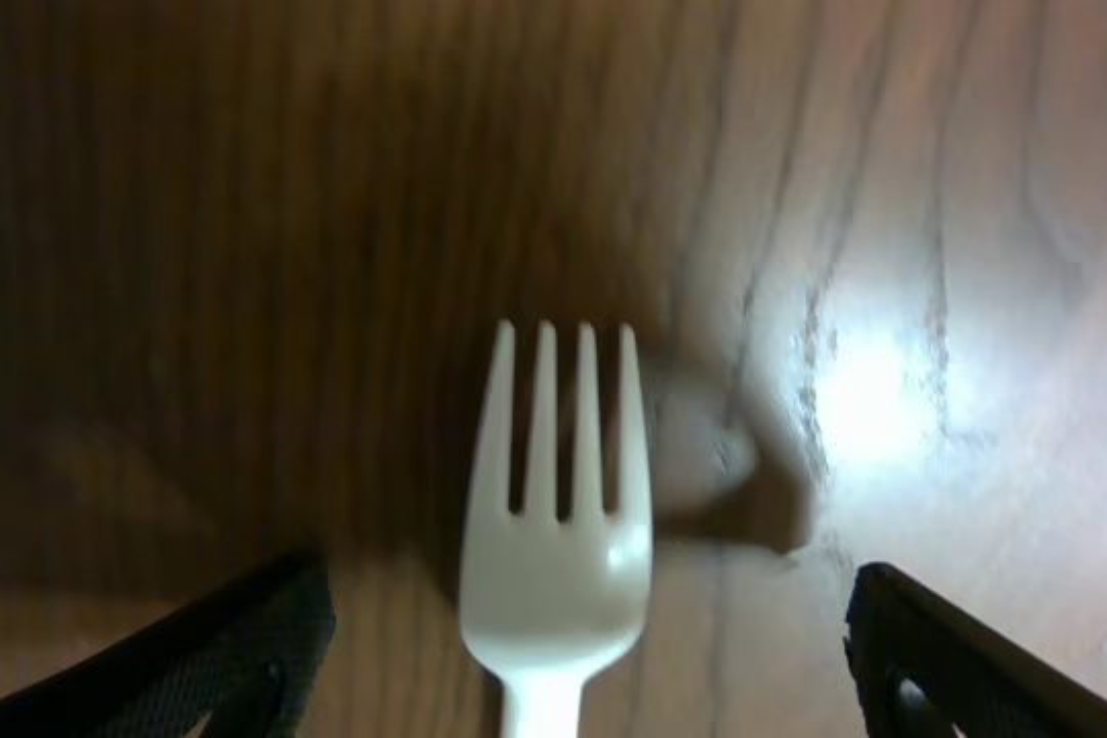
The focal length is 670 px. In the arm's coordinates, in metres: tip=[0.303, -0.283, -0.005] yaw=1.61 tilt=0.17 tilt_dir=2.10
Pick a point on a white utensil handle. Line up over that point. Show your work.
White utensil handle: pixel (542, 700)
Where the gripper would land: (582, 610)
Error right in the picture ~ -0.006 m
Error up in the picture ~ -0.016 m
Picture right, in the arm's axes = (cos(yaw), sin(yaw)) = (cos(1.61), sin(1.61)) = (-0.039, 0.999)
Picture up, in the arm's axes = (-sin(yaw), cos(yaw)) = (-0.999, -0.039)
Move = error right * picture right + error up * picture up = -0.006 * (-0.039, 0.999) + (-0.016) * (-0.999, -0.039) = (0.016, -0.005) m
Goal = tip + move = (0.303, -0.283) + (0.016, -0.005) = (0.319, -0.288) m
Length of the move = sqrt(0.016**2 + (-0.005)**2) = 0.017 m
Lined up before the move (within 0.02 m)? 0.017 < 0.02, so yes
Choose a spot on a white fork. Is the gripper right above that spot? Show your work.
White fork: pixel (556, 575)
Where the gripper would land: (582, 610)
Error right in the picture ~ -0.004 m
Error up in the picture ~ 0.010 m
Picture right, in the arm's axes = (cos(yaw), sin(yaw)) = (cos(1.61), sin(1.61)) = (-0.039, 0.999)
Picture up, in the arm's axes = (-sin(yaw), cos(yaw)) = (-0.999, -0.039)
Move = error right * picture right + error up * picture up = -0.004 * (-0.039, 0.999) + 0.010 * (-0.999, -0.039) = (-0.010, -0.004) m
Goal = tip + move = (0.303, -0.283) + (-0.010, -0.004) = (0.293, -0.287) m
Length of the move = sqrt((-0.010)**2 + (-0.004)**2) = 0.011 m
Lined up (within 0.02 m)? 0.011 < 0.02, so yes
